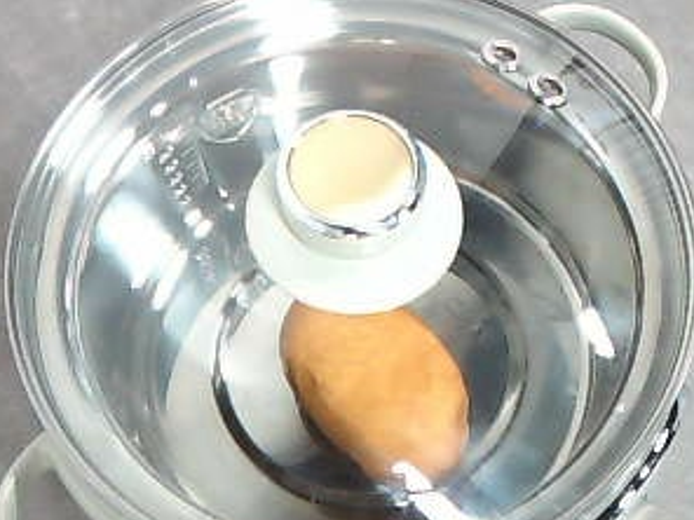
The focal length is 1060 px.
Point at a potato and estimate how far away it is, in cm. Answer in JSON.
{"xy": [373, 392], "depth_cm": 39.8}
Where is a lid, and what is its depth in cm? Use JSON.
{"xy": [350, 272], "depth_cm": 33.2}
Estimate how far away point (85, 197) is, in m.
0.39
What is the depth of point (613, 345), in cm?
41.6
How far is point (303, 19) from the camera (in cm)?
40.9
